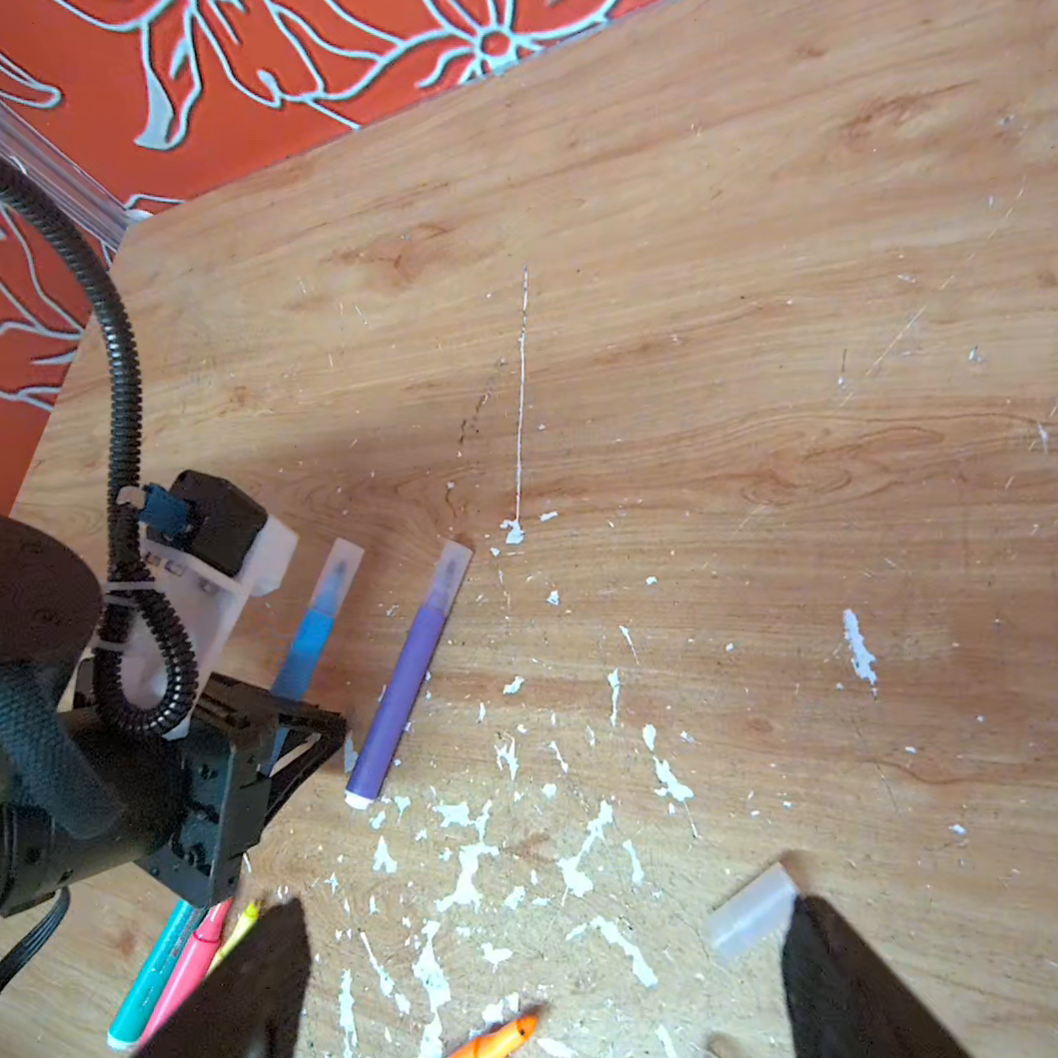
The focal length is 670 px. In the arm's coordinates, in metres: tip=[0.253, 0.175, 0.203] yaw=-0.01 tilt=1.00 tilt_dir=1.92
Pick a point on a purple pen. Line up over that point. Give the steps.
Purple pen: pixel (420, 650)
Going straight down, the gripper lands at: (785, 906)
Offset right in the picture: about -0.162 m
Offset up in the picture: about 0.110 m
Picture right, in the arm's axes = (cos(yaw), sin(yaw)) = (cos(-0.01), sin(-0.01)) = (1.000, -0.010)
Picture up, in the arm's axes = (-sin(yaw), cos(yaw)) = (0.010, 1.000)
Move = offset right * picture right + offset up * picture up = -0.162 * (1.000, -0.010) + 0.110 * (0.010, 1.000) = (-0.161, 0.112) m
Goal = tip + move = (0.253, 0.175) + (-0.161, 0.112) = (0.092, 0.287) m
Distance to move = sqrt((-0.161)^2 + 0.112^2) = 0.196 m
Already lined up (within 0.02 m)? 0.196 >= 0.02, so no
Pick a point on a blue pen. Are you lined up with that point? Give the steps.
Blue pen: pixel (133, 1016)
Going straight down, the gripper lands at: (785, 906)
Offset right in the picture: about -0.328 m
Offset up in the picture: about -0.048 m
Picture right, in the arm's axes = (cos(yaw), sin(yaw)) = (cos(-0.01), sin(-0.01)) = (1.000, -0.010)
Picture up, in the arm's axes = (-sin(yaw), cos(yaw)) = (0.010, 1.000)
Move = offset right * picture right + offset up * picture up = -0.328 * (1.000, -0.010) + (-0.048) * (0.010, 1.000) = (-0.328, -0.045) m
Goal = tip + move = (0.253, 0.175) + (-0.328, -0.045) = (-0.075, 0.130) m
Distance to move = sqrt((-0.328)^2 + (-0.045)^2) = 0.331 m
Lined up (within 0.02 m)? 0.331 >= 0.02, so no
